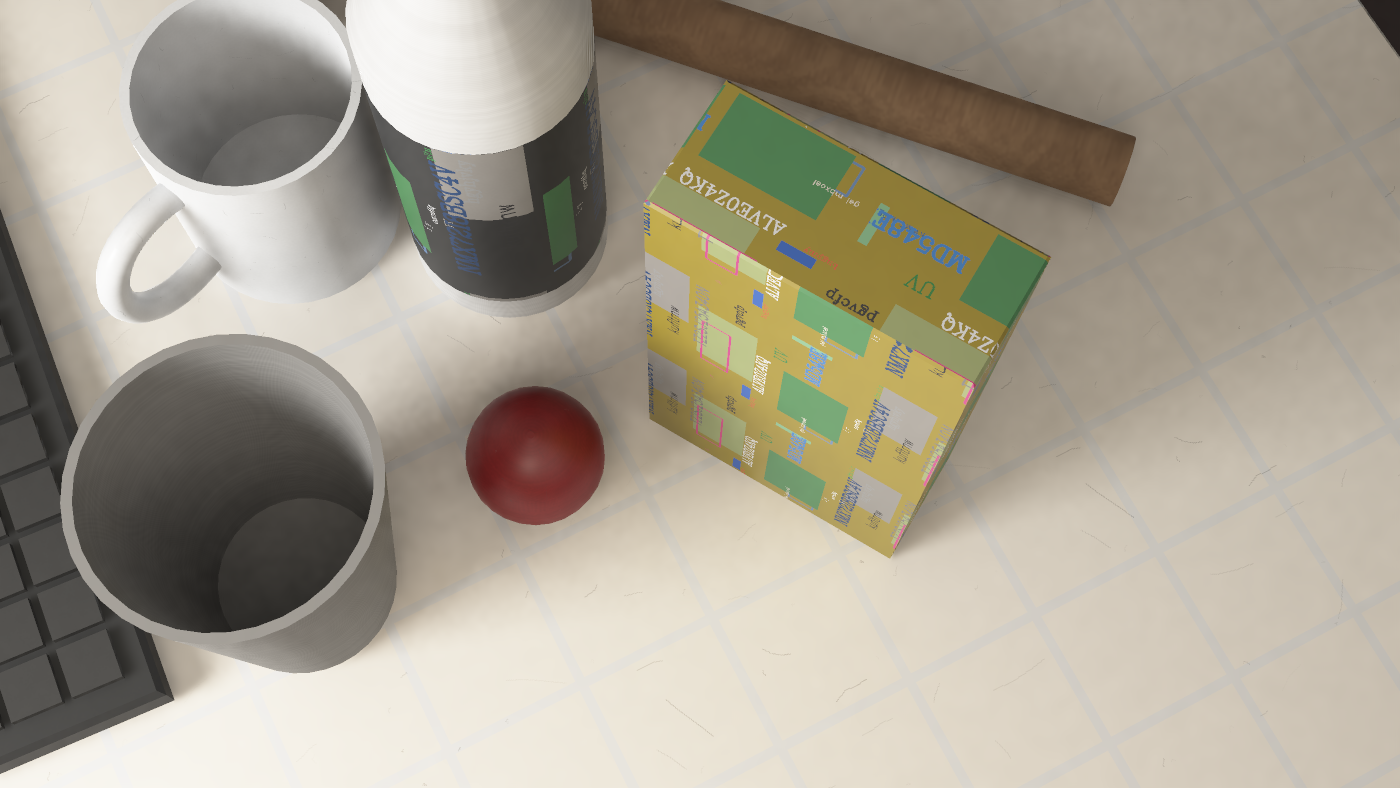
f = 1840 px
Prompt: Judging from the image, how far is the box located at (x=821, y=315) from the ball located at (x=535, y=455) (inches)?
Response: 6 inches.

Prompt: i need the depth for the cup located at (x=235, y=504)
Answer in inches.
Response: 23 inches.

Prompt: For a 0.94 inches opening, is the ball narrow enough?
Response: No.

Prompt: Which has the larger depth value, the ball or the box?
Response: The ball.

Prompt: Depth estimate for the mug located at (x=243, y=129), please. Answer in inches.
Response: 25 inches.

